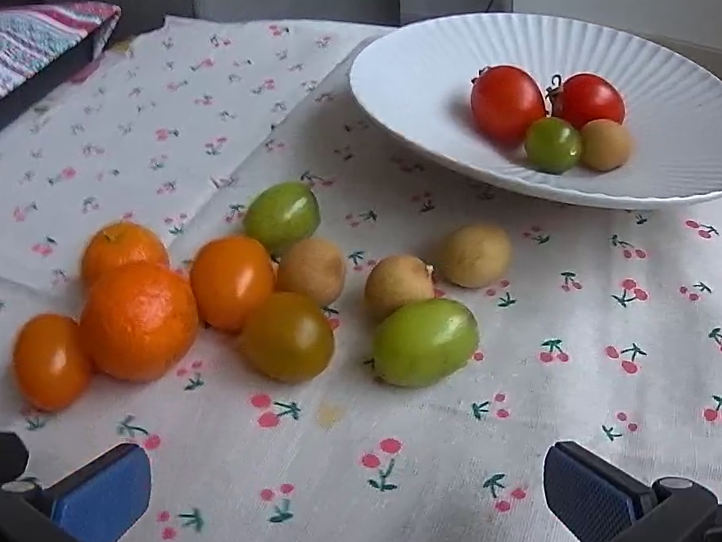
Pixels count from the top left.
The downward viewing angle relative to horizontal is 41 degrees.
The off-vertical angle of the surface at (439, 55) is 59 degrees.
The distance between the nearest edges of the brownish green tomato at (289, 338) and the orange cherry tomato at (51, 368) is 5.3 cm.
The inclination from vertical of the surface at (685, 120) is 65 degrees.
